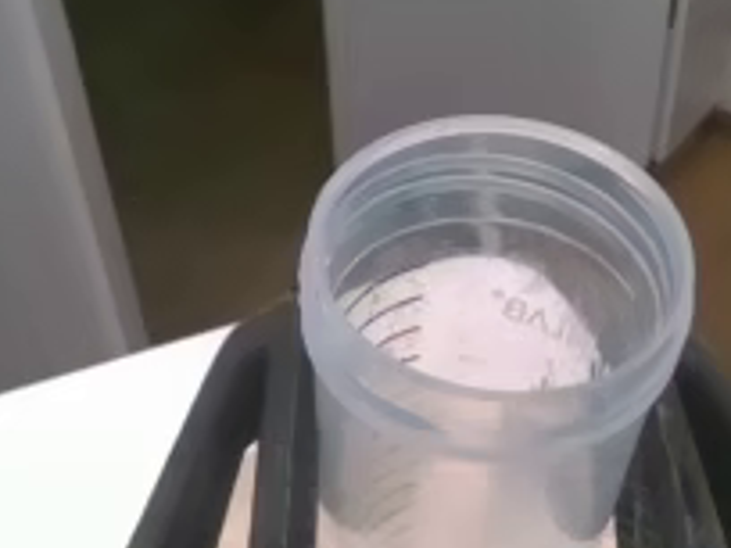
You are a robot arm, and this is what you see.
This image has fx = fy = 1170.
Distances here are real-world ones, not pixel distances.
the point at (x=102, y=123) distance from the point at (x=671, y=152) - 0.82 m
the point at (x=102, y=123) depth from viewpoint - 1.75 m
distance camera to the point at (x=23, y=12) - 0.81 m
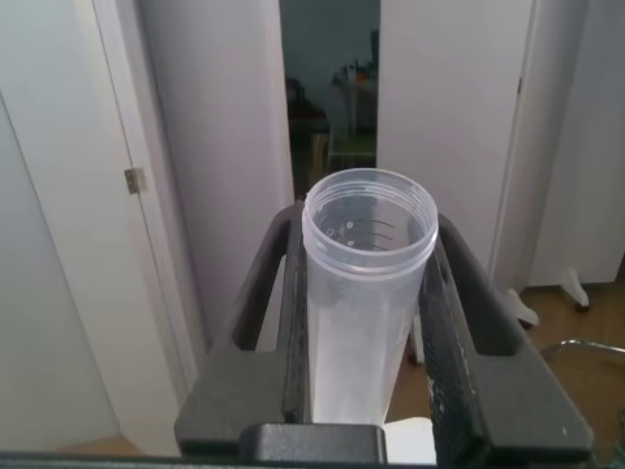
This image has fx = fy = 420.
the point at (x=564, y=193) distance from the point at (x=179, y=309) - 1.46 m
the point at (x=352, y=46) depth from viewpoint - 2.87 m
distance camera to the point at (x=12, y=155) - 0.93 m
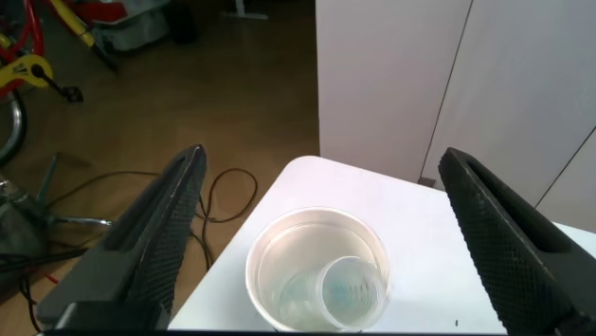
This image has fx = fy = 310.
the point at (x=16, y=192) distance from the point at (x=288, y=45) - 1.96 m
the point at (x=23, y=254) depth from viewpoint - 1.03 m
distance camera to the point at (x=213, y=243) - 1.19 m
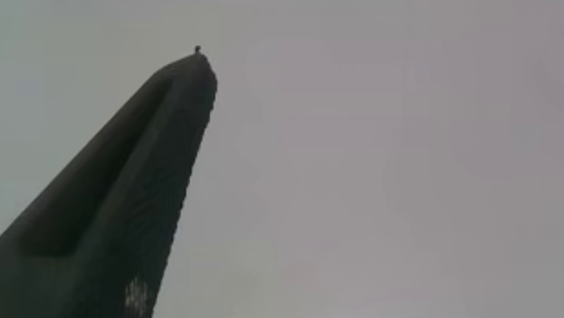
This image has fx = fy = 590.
the point at (x=462, y=28) distance from the point at (x=17, y=84) - 0.25 m
the point at (x=462, y=28) depth from viewpoint - 0.34 m
distance camera to the point at (x=484, y=251) - 0.25 m
